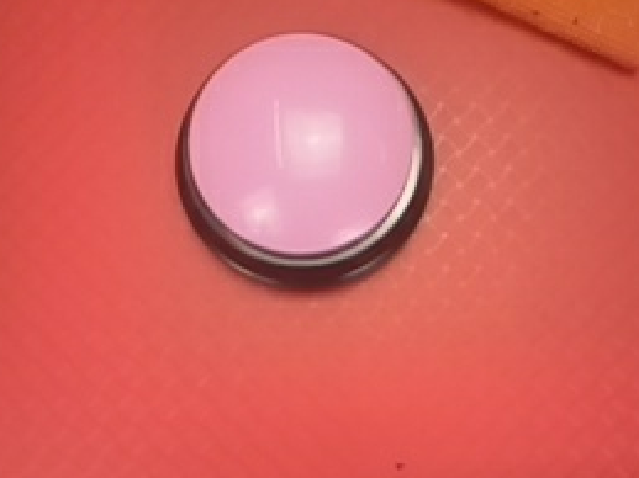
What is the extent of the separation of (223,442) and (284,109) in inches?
4.37

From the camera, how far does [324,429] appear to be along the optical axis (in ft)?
0.887

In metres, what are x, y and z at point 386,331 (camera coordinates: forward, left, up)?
(0.276, -0.022, -0.031)

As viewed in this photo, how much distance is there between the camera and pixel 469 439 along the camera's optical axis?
0.882ft

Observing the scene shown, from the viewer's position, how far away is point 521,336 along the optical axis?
0.901ft

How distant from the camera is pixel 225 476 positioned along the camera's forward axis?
26.8 centimetres

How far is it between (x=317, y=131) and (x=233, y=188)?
0.031 metres

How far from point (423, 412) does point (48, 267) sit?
0.452ft

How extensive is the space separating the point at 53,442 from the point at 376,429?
0.109m

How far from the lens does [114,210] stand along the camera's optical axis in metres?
0.286

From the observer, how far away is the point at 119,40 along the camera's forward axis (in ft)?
0.978

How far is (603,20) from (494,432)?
0.145 metres

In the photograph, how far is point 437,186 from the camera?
0.934ft

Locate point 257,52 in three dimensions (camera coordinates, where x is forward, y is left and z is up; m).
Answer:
(0.263, 0.019, 0.058)

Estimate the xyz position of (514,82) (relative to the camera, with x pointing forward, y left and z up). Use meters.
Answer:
(0.291, -0.068, 0.056)

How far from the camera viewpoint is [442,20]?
0.296 m

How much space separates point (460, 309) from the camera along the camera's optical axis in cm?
27.7

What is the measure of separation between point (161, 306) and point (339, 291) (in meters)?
0.061
